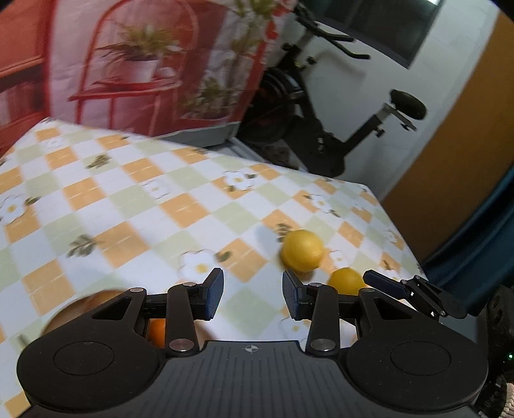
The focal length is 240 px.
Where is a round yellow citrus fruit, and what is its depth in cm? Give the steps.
Pixel: (302, 251)
Opposite edges: (282, 245), (322, 256)
Apparent size = √((322 - 282)² + (256 - 245)²) = 41 px
Real size ≈ 5.6 cm
Distance from the camera = focal length × real size / apparent size = 240 × 5.6 / 41 = 32.8 cm
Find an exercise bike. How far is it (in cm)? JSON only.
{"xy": [270, 122], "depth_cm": 131.9}
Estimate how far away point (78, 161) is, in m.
0.311
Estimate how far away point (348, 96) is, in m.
1.228
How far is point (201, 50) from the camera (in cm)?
75.8
